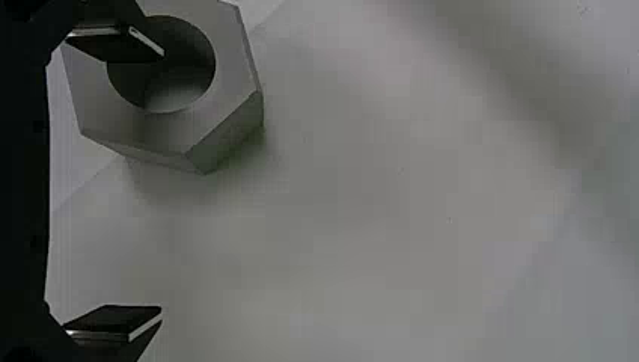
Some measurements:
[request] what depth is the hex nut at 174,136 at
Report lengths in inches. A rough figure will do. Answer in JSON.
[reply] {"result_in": 6}
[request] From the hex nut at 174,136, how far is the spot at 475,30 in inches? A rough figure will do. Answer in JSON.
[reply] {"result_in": 9}
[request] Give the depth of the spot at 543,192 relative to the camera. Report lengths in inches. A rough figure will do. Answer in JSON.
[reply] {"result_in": 10}
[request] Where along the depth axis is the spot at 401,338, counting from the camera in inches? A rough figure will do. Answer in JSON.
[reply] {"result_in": 8}
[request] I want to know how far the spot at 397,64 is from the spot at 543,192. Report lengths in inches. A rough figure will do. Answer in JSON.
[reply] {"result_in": 6}
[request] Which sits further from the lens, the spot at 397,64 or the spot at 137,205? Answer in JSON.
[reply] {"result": "spot at 397,64"}
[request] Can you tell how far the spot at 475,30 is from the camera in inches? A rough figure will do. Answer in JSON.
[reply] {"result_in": 10}
